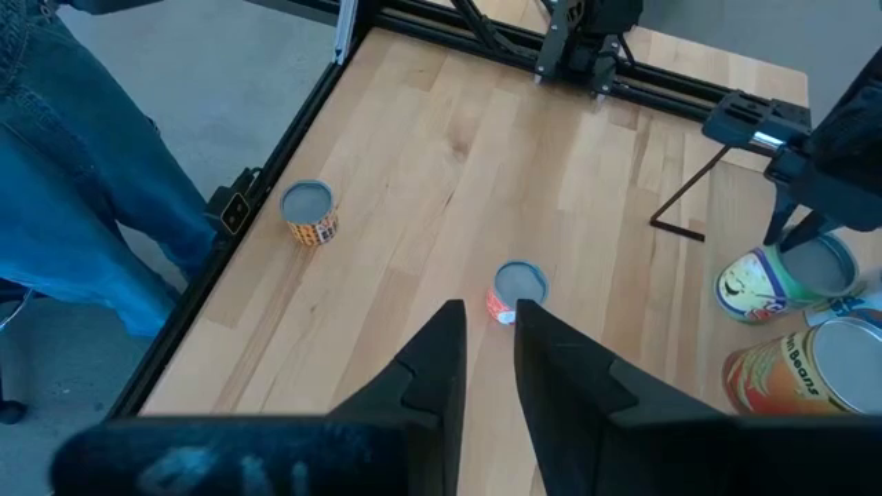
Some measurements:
Would you mind estimating how wide the green-labelled can is?
A) 0.053m B) 0.027m C) 0.106m
A
how far away is the green-labelled can from the camera in this shot
A) 0.189m B) 0.054m C) 0.101m D) 0.355m
D
